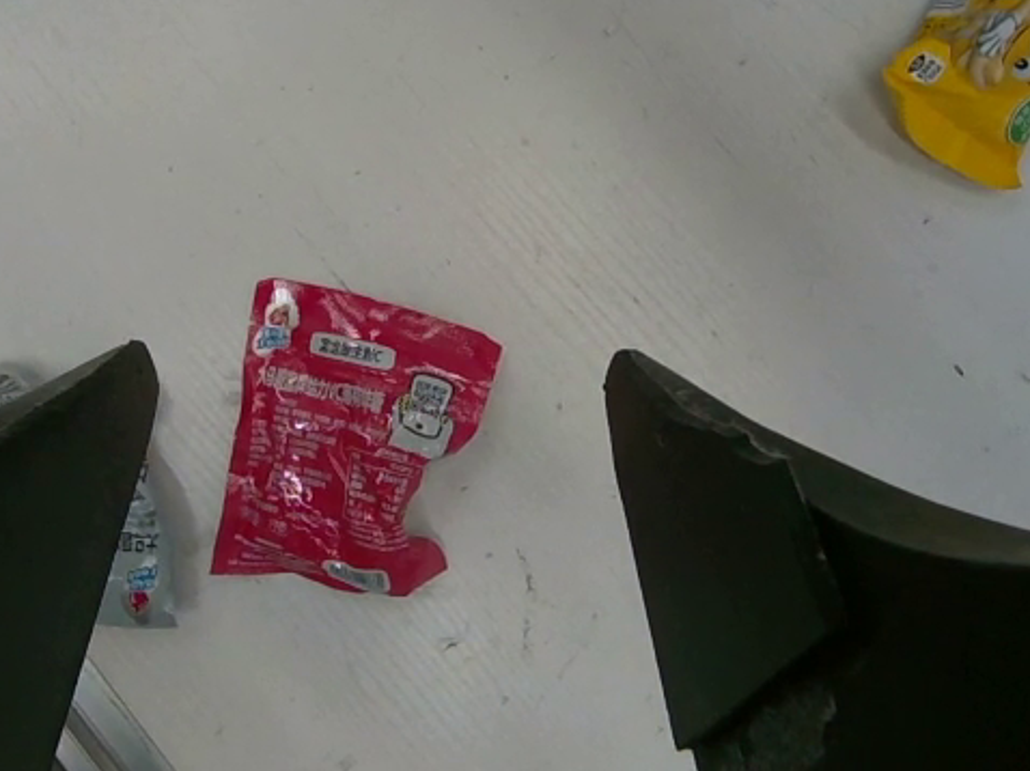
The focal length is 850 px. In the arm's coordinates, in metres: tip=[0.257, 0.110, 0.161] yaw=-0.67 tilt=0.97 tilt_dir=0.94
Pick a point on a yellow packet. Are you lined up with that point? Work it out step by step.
Yellow packet: pixel (981, 67)
Going straight down, the gripper lands at: (418, 357)
Gap right in the image ≈ 0.174 m
Gap up in the image ≈ 0.091 m
Image right, in the arm's axes = (cos(yaw), sin(yaw)) = (cos(-0.67), sin(-0.67)) = (0.784, -0.621)
Image up, in the arm's axes = (-sin(yaw), cos(yaw)) = (0.621, 0.784)
Move = gap right × image right + gap up × image up = 0.174 × (0.784, -0.621) + 0.091 × (0.621, 0.784) = (0.193, -0.037) m
Target = tip + move = (0.257, 0.110) + (0.193, -0.037) = (0.450, 0.073) m
Length of the move = √(0.193² + (-0.037)²) = 0.197 m
Lined up (within 0.02 m)? 0.197 ≥ 0.02, so no
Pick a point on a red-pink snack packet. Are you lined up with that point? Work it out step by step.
Red-pink snack packet: pixel (367, 390)
Going straight down, the gripper lands at: (418, 357)
Gap right in the image ≈ -0.018 m
Gap up in the image ≈ -0.011 m
Image right, in the arm's axes = (cos(yaw), sin(yaw)) = (cos(-0.67), sin(-0.67)) = (0.784, -0.621)
Image up, in the arm's axes = (-sin(yaw), cos(yaw)) = (0.621, 0.784)
Move = gap right × image right + gap up × image up = -0.018 × (0.784, -0.621) + (-0.011) × (0.621, 0.784) = (-0.021, 0.003) m
Target = tip + move = (0.257, 0.110) + (-0.021, 0.003) = (0.236, 0.113) m
Length of the move = √((-0.021)² + 0.003²) = 0.021 m
Lined up (within 0.02 m)? 0.021 ≥ 0.02, so no
